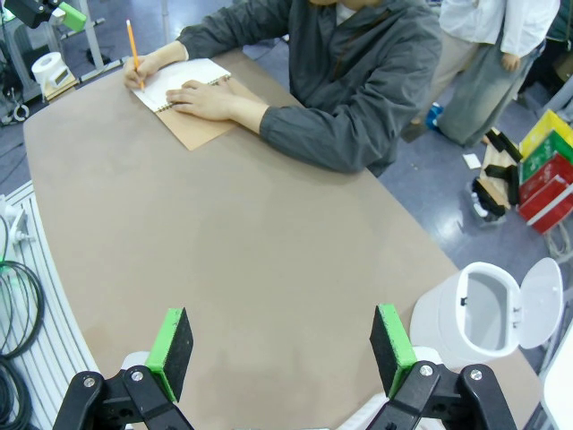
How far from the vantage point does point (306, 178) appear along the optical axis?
0.597 meters

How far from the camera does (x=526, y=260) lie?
168.1 centimetres

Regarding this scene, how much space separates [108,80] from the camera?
679 millimetres

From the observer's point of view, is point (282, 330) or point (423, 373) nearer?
point (423, 373)

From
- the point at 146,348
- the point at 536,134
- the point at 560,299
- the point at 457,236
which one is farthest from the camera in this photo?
the point at 536,134

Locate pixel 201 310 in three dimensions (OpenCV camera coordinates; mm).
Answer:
(-125, 129, 459)

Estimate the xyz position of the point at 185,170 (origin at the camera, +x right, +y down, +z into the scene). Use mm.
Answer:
(-185, -97, 574)

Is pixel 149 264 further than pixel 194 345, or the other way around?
pixel 149 264

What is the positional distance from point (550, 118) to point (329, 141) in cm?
240.9

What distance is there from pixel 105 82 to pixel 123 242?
1.518ft

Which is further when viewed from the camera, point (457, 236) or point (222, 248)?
point (457, 236)

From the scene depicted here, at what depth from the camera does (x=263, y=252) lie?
0.517 meters

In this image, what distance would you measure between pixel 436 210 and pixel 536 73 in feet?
9.006

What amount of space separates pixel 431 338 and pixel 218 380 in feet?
1.006

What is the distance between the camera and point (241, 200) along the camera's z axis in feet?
1.830

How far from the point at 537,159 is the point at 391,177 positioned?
125.5cm

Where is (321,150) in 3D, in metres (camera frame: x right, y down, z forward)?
(0.063, -0.130, 0.567)

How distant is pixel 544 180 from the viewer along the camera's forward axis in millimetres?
1595

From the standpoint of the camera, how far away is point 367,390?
0.429m

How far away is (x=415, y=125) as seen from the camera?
2.065 meters

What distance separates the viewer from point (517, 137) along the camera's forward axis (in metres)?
2.345

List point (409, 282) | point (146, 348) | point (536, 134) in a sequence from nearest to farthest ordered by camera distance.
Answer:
point (146, 348)
point (409, 282)
point (536, 134)

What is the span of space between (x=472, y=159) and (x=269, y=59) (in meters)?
1.626
